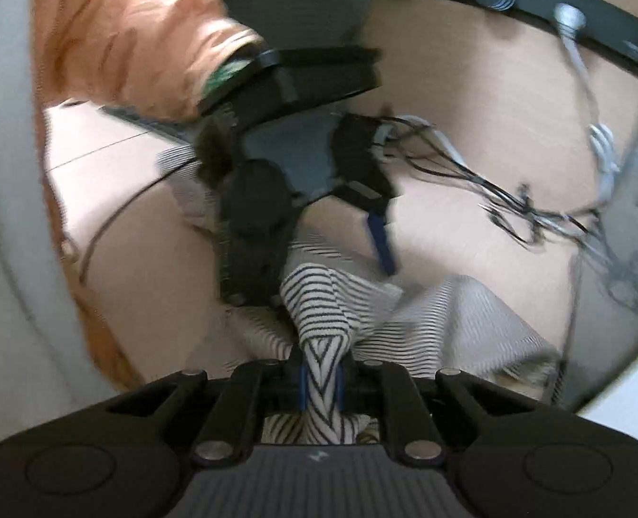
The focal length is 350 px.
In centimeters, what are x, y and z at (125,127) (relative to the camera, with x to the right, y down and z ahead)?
(-37.7, -25.6, 58.3)

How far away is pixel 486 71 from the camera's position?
1.431 ft

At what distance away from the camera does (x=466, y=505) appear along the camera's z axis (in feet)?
0.132

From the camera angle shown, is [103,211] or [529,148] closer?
[103,211]

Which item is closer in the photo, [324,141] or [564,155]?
[324,141]

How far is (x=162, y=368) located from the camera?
246 mm

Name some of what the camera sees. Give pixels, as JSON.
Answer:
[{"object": "striped garment", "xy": [322, 316]}, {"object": "orange sleeve", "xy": [134, 31]}]

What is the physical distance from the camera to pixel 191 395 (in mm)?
74

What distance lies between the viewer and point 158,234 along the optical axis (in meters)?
0.362

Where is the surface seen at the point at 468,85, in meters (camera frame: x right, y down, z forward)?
(0.231, -0.269, 0.467)

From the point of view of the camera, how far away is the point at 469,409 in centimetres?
6.6

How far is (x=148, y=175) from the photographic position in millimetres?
451

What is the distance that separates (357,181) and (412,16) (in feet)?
1.410

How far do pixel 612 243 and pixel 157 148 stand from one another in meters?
0.636

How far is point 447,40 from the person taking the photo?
1.471 feet

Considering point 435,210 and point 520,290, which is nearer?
point 520,290

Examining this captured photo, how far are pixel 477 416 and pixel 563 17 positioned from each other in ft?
1.579

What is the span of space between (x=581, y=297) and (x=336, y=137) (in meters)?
0.301
